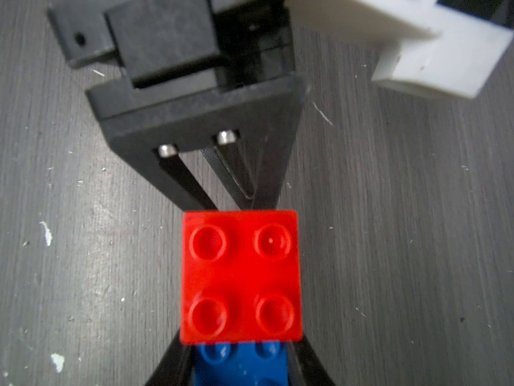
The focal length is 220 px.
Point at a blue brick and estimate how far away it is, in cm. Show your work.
Location: (228, 363)
Endpoints: (195, 363), (286, 363)
Span in the image = 286 - 195 = 91 px
Physical span: about 3.0 cm
Depth = focal length * physical span / span in the image = 220 * 3.0 / 91 = 7.3 cm
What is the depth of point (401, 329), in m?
0.154
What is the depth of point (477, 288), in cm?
16.3
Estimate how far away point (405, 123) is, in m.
0.178
